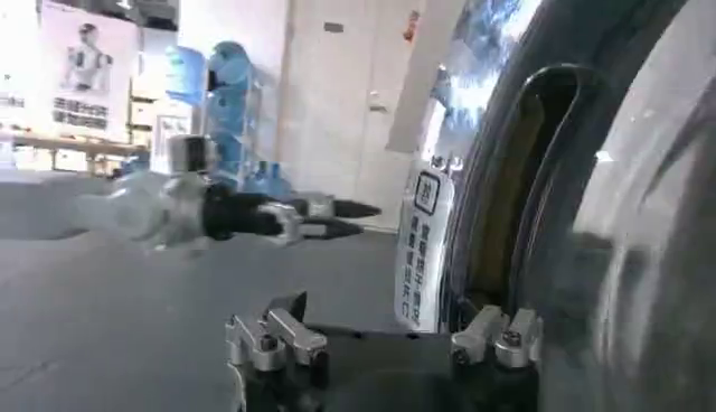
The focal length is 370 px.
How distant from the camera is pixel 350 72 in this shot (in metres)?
3.54

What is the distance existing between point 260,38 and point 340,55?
764 mm

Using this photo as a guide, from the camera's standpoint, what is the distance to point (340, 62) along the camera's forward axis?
11.573ft

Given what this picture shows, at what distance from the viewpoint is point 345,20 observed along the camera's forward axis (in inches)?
138.43

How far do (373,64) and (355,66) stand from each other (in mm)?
175

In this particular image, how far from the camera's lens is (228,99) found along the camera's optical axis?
10.377 ft

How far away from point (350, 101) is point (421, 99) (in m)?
2.29

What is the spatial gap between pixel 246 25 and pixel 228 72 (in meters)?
0.62

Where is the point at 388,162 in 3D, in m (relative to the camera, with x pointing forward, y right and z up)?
(3.668, 0.259, 0.497)

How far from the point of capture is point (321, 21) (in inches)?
137.60

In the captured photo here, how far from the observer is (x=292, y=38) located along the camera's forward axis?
136.71 inches

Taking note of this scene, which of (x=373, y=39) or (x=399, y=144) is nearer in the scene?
(x=399, y=144)

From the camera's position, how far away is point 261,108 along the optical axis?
348.1cm

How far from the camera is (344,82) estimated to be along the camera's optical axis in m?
3.54

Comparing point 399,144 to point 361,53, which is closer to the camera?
point 399,144

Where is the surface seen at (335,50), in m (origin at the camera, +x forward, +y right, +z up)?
(3.516, -0.261, 1.542)

